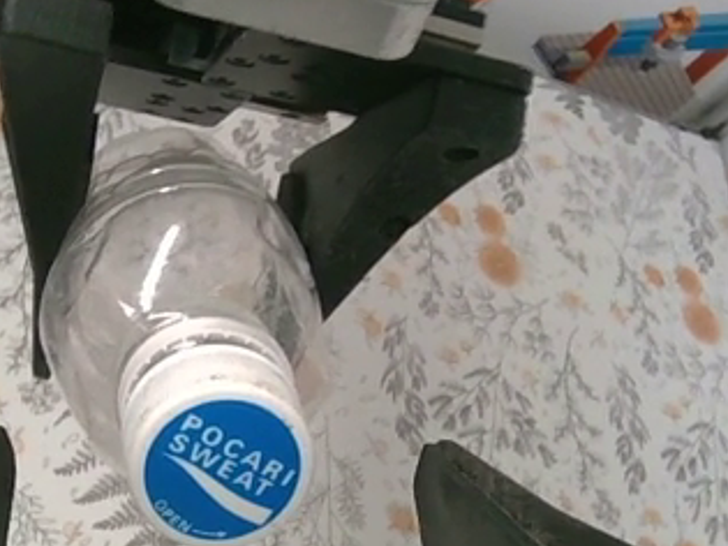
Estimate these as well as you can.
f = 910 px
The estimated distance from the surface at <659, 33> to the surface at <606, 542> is 923mm.
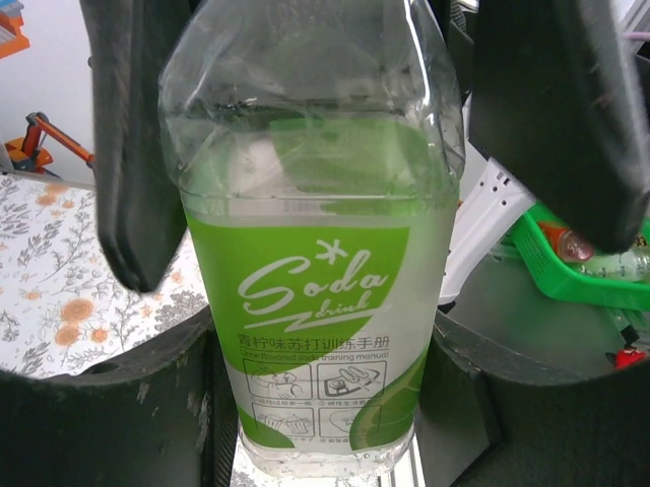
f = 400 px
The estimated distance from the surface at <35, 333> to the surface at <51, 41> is 456mm.
